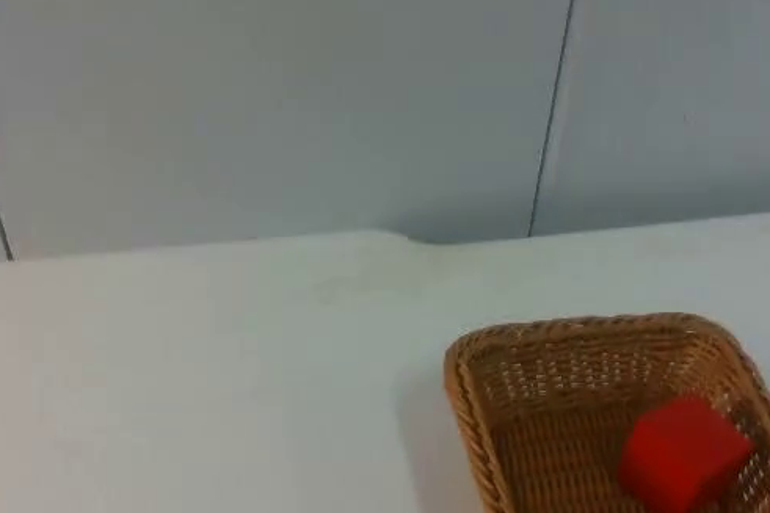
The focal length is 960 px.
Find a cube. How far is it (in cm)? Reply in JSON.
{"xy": [686, 454], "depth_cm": 54.1}
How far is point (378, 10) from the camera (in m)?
0.649
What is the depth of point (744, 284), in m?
0.764
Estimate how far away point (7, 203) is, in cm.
69.6
